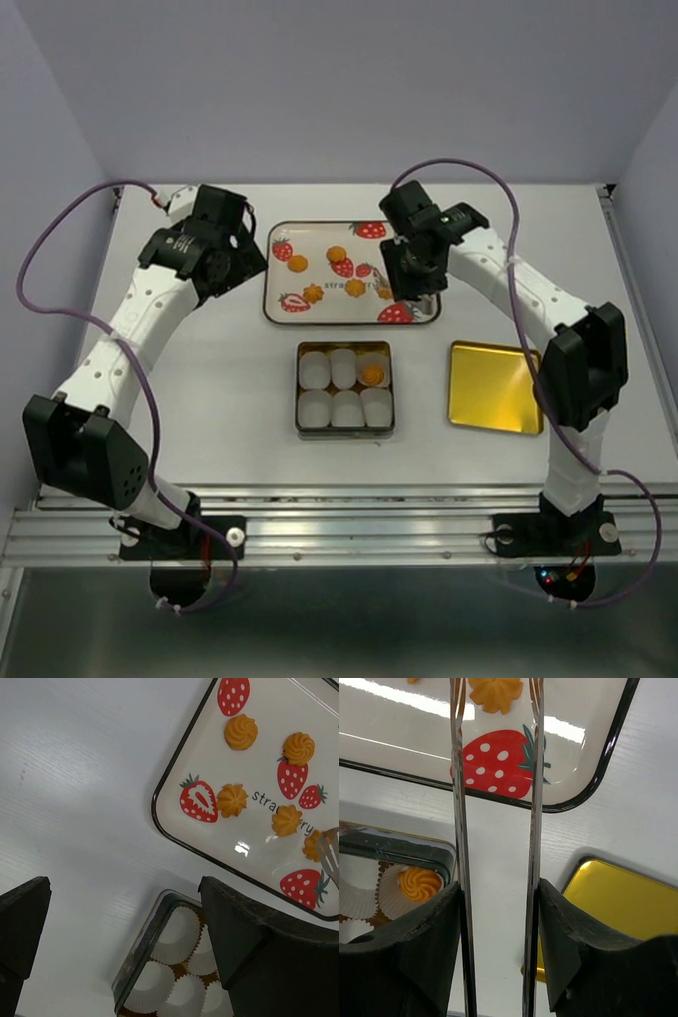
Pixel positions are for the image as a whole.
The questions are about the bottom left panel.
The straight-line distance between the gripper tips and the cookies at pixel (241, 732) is 27.5 cm.
